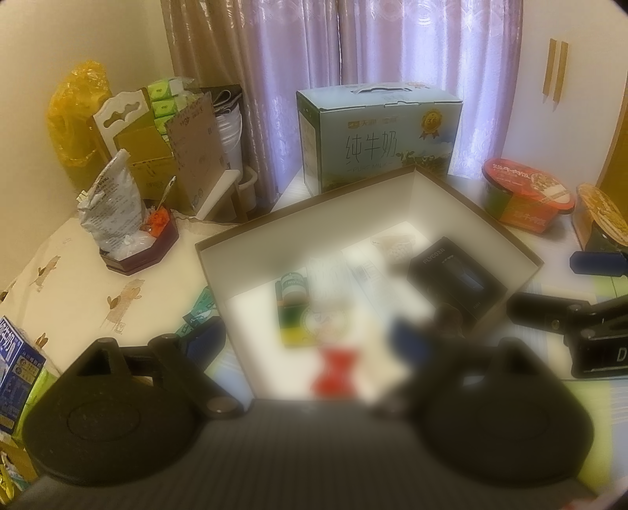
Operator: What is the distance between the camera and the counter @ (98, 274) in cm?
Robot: 82.6 cm
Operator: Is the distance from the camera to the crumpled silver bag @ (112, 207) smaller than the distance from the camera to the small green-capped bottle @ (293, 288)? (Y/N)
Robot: N
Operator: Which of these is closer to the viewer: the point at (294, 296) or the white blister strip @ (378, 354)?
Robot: The white blister strip @ (378, 354)
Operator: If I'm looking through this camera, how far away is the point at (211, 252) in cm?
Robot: 33.6 cm
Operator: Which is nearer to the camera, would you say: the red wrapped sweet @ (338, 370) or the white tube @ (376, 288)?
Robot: The red wrapped sweet
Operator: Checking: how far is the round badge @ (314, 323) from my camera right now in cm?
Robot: 37.0 cm
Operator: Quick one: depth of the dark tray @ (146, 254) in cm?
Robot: 82.0 cm
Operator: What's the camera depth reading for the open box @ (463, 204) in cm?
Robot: 36.2 cm
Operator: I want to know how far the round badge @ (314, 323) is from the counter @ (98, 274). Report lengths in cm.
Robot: 87.6 cm
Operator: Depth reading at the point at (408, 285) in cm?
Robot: 40.3 cm
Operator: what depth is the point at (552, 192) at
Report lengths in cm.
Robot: 40.5 cm
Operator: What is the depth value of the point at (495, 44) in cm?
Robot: 85.1 cm
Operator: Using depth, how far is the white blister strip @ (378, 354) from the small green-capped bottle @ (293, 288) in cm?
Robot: 14.1 cm
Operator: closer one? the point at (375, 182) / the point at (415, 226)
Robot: The point at (375, 182)
